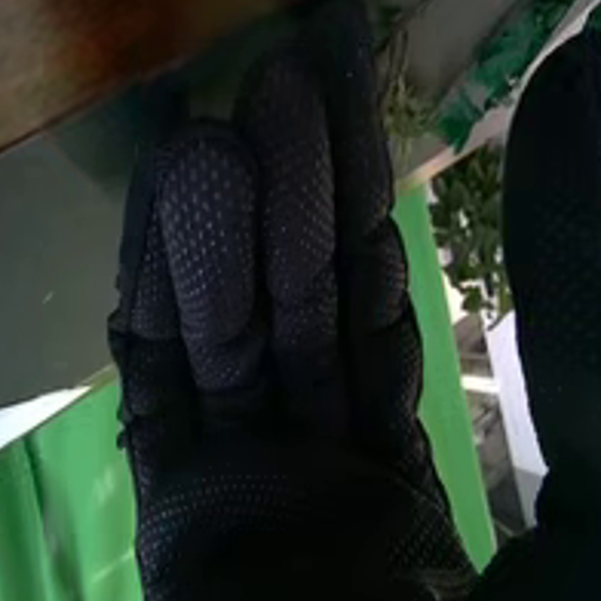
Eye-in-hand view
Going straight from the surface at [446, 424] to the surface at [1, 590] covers 1.75 m.
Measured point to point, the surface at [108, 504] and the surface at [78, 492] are 0.11 m apart.
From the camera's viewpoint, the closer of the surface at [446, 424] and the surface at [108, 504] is the surface at [108, 504].
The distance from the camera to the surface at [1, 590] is 1.23 m.
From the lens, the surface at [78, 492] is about 1.27 m away.
